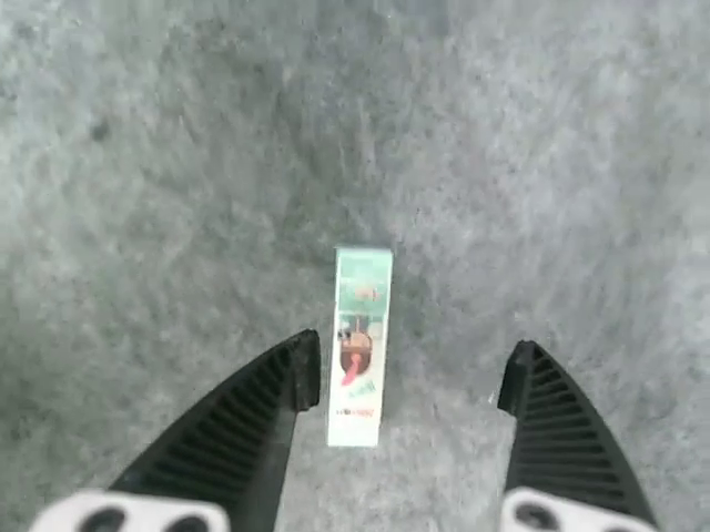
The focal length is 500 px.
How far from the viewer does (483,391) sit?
17.0 cm

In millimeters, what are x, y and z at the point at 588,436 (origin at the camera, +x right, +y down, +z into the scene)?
(41, 32, 94)

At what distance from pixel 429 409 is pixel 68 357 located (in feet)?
0.399

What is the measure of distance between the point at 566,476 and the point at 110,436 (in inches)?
5.87

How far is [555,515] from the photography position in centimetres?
7.2

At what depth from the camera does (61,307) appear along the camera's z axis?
0.164m

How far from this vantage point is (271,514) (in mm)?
96

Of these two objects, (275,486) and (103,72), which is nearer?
(275,486)

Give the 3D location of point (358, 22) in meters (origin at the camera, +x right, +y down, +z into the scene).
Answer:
(-0.002, -0.075, 0.154)

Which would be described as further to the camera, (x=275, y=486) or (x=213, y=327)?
(x=213, y=327)

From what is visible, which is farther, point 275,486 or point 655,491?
point 655,491

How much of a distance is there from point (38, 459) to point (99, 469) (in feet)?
0.069

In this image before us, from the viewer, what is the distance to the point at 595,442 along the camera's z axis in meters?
0.091

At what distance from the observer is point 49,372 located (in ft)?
0.546

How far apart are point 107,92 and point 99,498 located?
12.8 cm

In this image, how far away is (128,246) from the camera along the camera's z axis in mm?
162

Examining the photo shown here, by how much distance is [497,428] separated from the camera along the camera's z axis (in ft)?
0.561
